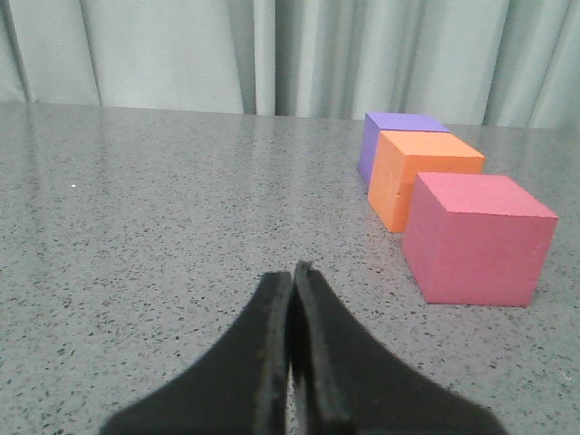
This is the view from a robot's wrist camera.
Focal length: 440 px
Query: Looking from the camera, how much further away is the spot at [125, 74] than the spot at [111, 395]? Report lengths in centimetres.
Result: Estimated 42.5 cm.
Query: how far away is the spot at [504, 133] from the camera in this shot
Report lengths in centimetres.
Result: I'd estimate 61.8 cm.
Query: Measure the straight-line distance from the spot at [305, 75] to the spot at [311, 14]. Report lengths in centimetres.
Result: ~7.9 cm
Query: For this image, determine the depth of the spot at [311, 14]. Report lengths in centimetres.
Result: Close to 59.5 cm.
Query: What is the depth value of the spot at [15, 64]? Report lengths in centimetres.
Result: About 59.3 cm from the camera.
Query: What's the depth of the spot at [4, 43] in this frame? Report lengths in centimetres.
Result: Depth: 57.7 cm.
